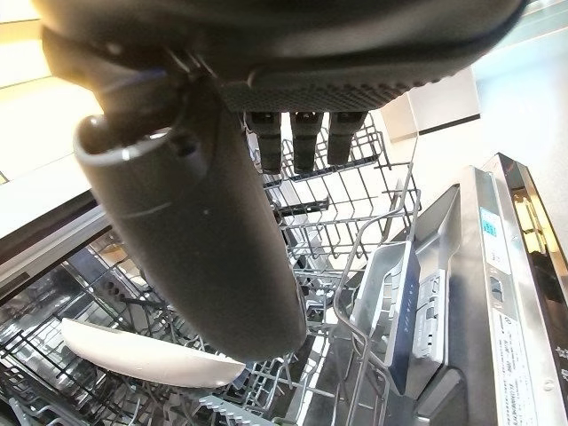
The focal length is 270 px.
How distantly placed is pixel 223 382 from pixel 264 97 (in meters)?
0.277

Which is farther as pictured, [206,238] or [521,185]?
[521,185]

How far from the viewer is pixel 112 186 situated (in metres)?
0.049

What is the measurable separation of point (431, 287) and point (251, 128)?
0.961 ft

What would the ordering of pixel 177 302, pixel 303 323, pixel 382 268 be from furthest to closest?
pixel 382 268 > pixel 303 323 > pixel 177 302

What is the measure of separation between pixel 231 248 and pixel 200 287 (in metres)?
0.012

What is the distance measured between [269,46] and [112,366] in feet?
1.068

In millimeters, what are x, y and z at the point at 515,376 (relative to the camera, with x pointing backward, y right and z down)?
(-182, 159, 107)

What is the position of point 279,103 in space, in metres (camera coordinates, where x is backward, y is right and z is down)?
(-0.071, -0.001, -0.031)

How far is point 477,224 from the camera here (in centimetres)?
32.6

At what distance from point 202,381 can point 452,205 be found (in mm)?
439

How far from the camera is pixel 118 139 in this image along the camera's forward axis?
0.049 meters

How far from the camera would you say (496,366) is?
19.1 cm

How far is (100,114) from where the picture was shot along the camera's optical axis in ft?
0.162

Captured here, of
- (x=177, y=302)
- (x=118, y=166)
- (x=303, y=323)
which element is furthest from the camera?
(x=303, y=323)

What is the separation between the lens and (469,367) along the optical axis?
0.709 ft

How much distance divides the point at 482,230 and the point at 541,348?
0.148m

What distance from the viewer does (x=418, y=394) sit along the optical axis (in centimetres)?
26.0

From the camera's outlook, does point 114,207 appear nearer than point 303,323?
Yes

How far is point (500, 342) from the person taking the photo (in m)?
0.206

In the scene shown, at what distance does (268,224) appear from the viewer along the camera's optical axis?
7.0 cm

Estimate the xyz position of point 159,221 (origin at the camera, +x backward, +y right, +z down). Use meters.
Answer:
(-0.053, -0.024, 0.000)

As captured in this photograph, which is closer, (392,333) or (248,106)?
(248,106)
